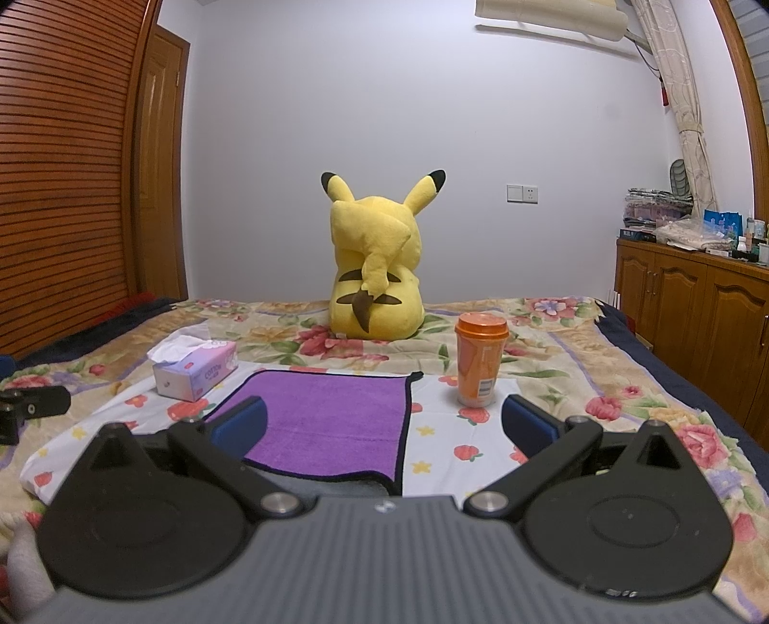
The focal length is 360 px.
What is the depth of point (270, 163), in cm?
177.4
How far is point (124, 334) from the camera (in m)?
0.762
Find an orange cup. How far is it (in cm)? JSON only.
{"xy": [481, 334], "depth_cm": 48.7}
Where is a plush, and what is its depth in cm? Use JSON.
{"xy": [375, 233], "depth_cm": 79.7}
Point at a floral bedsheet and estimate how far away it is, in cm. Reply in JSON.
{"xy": [564, 367], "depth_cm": 68.4}
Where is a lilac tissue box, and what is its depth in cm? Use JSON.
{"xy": [185, 380], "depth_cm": 50.6}
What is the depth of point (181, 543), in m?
0.040
